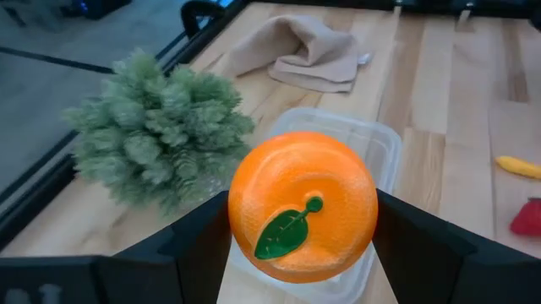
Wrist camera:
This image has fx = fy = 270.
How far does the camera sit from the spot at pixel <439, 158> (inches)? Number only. 11.7
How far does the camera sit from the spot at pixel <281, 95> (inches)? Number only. 15.5
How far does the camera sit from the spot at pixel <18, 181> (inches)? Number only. 61.5
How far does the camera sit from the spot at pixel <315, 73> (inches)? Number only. 15.3
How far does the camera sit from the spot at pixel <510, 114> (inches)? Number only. 12.7
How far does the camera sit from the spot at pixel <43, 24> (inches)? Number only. 117.6
